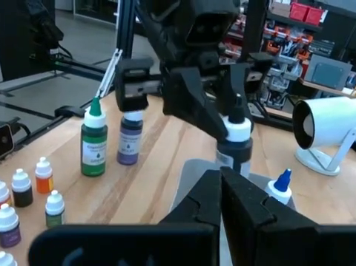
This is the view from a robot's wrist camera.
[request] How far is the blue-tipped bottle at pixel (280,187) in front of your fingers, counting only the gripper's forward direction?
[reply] 12.9 cm
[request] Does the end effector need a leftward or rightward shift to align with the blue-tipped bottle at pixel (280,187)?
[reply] Right
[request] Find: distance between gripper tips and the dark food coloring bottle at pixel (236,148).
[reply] 11.8 cm
